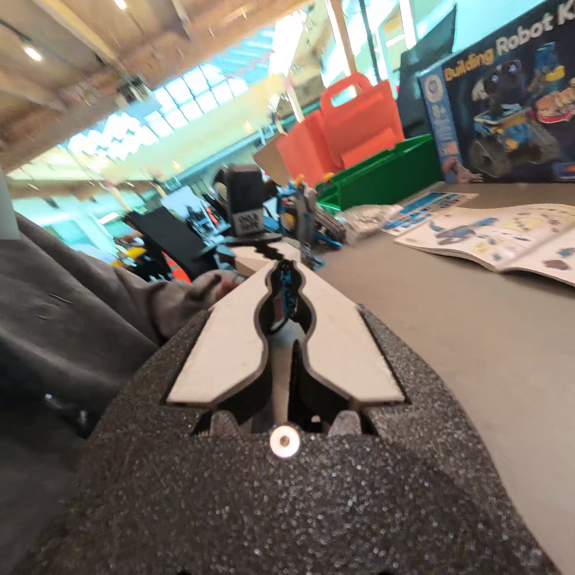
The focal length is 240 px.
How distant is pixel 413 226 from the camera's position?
1.486ft

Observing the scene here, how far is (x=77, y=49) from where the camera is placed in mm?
3348

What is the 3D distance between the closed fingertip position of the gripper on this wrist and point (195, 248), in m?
1.477

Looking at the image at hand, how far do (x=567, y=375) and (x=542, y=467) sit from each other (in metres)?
0.070

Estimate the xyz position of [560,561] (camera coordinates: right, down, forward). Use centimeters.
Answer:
(12.3, 12.3, 10.8)

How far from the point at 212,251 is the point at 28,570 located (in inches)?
49.37

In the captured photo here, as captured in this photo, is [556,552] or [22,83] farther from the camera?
[22,83]

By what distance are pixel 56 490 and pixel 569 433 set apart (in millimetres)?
342

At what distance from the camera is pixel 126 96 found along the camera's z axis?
12.609 ft

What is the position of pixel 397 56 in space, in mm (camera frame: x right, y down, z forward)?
(2267, -4766, 4983)

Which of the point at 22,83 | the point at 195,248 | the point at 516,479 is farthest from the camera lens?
the point at 22,83

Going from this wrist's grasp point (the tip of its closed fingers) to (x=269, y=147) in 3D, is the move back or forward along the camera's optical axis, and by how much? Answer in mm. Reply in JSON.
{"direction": "forward", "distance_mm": 1043}

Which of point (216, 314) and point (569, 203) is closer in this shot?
point (216, 314)

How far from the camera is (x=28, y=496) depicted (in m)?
0.164

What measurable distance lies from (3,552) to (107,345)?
0.633 feet

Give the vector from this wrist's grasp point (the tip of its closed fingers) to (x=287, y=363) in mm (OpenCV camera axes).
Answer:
(1, 108, 143)

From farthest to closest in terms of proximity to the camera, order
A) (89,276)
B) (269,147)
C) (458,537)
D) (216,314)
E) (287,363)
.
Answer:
(269,147), (89,276), (287,363), (216,314), (458,537)

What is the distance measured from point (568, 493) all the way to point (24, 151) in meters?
6.314

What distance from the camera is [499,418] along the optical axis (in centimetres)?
16.1

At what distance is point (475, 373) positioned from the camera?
191mm

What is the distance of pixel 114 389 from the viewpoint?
11.06 inches

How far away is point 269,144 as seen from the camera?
3.870ft

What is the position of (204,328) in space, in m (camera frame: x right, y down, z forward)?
(-0.030, 0.015, 0.086)

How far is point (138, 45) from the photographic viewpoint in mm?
3784

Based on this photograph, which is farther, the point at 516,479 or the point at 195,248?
the point at 195,248

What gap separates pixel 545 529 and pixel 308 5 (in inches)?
262.27

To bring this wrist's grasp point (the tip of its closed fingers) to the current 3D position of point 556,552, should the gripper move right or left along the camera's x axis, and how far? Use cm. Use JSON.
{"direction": "right", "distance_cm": 12.4}
